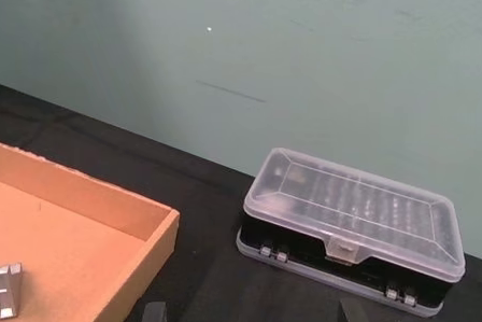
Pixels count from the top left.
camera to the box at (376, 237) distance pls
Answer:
30 centimeters
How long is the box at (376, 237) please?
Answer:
15 centimeters
